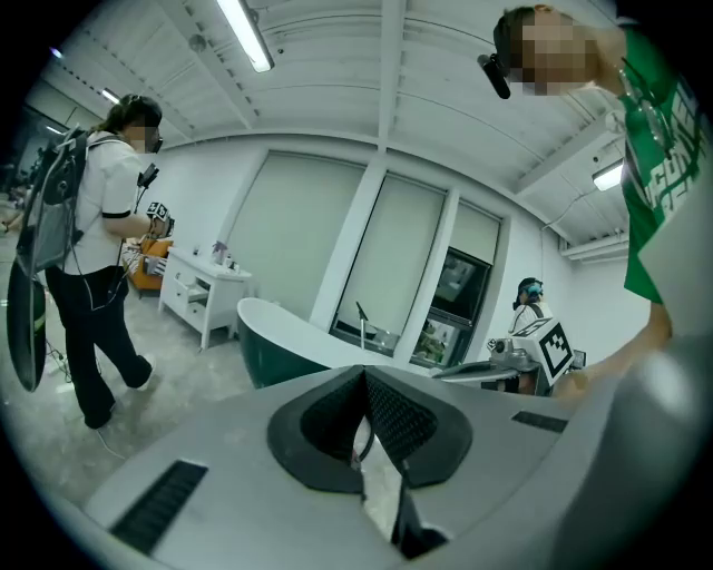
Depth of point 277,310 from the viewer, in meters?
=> Around 1.52 meters.
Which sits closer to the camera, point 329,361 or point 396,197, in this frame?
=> Point 329,361 is in front.
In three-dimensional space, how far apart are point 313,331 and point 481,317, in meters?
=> Somewhere around 1.89 meters.
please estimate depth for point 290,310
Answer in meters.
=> Roughly 1.87 meters.
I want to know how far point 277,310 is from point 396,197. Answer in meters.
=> roughly 1.81 meters
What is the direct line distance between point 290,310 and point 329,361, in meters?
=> ~0.99 meters
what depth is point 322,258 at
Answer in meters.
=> Around 1.87 meters.
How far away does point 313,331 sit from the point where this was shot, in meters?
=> Depth: 1.56 meters.
